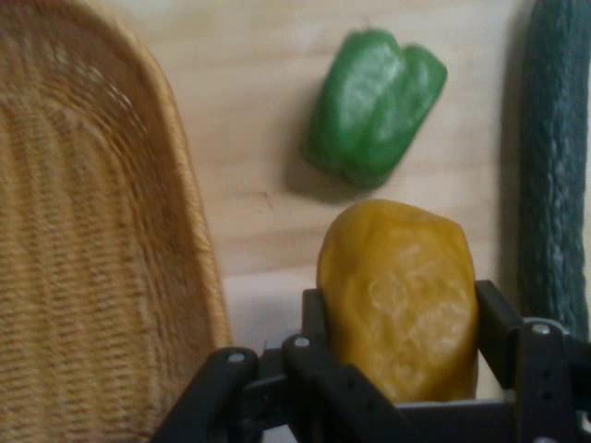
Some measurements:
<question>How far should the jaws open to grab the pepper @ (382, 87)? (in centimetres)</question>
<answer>5.6 centimetres</answer>
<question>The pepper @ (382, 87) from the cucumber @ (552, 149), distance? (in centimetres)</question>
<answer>10.5 centimetres</answer>
